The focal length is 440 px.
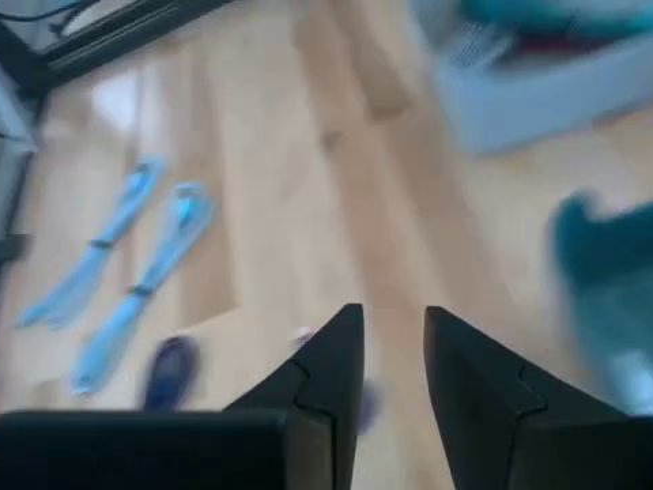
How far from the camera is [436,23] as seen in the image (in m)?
0.327

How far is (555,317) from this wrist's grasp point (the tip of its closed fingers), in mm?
160

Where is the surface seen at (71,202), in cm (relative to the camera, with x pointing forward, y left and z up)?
(44.0, 24.4, 4.1)

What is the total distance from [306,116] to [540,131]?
0.189m

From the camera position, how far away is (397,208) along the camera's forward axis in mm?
299

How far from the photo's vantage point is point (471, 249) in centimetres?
26.5

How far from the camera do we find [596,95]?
0.252m

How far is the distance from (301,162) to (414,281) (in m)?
0.142

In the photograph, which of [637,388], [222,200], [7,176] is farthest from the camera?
[7,176]

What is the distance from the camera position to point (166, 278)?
345mm

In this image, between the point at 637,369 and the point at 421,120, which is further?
the point at 421,120

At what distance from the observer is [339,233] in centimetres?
30.7

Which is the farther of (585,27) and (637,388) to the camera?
(585,27)

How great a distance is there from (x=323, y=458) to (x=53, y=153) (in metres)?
0.551

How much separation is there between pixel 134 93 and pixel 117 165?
107mm

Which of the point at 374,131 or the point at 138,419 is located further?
the point at 374,131

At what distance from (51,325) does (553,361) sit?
14.42 inches

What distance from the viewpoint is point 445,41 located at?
33.6cm

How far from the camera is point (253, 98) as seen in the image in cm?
41.8

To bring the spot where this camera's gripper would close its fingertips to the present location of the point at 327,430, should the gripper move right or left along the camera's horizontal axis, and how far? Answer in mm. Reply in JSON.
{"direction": "left", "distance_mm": 17}

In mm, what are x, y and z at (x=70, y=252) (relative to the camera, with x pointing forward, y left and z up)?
(403, 225, -7)

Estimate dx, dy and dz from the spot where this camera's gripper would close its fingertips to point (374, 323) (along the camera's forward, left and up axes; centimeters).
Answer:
(15.7, -1.2, -2.8)

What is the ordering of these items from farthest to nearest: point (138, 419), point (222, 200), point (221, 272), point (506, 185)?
point (222, 200) > point (221, 272) > point (506, 185) > point (138, 419)

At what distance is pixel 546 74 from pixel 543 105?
0.076ft

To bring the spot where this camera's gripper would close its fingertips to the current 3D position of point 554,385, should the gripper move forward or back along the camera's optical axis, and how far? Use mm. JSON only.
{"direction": "back", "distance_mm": 44}

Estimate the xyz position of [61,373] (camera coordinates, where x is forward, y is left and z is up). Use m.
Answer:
(0.336, 0.194, -0.095)

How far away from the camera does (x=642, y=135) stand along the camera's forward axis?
25.9 cm
